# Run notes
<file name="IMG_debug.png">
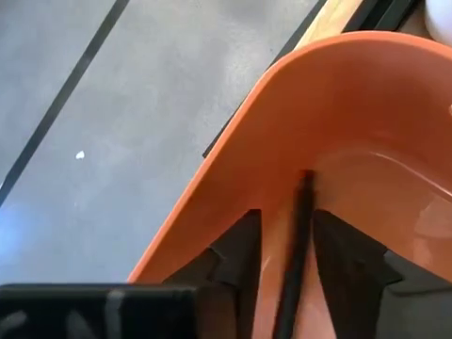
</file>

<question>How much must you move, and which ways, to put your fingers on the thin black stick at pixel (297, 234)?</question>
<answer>0.5 cm right, 2.3 cm down, 3.1 cm forward</answer>
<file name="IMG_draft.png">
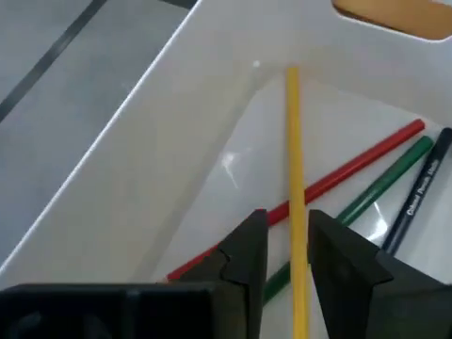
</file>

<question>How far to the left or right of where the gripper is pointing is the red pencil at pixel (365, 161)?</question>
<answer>4.5 cm right</answer>
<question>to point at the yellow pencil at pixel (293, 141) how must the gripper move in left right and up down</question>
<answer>0.6 cm right, 1.2 cm up</answer>
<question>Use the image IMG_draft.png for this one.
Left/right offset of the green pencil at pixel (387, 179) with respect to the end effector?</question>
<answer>5.5 cm right</answer>
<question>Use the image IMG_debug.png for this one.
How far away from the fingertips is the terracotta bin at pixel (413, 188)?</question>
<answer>6.8 cm</answer>
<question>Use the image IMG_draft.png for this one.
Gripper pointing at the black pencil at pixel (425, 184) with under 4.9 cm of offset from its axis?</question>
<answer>no</answer>
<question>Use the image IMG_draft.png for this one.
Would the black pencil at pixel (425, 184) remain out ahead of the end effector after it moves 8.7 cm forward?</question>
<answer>no</answer>
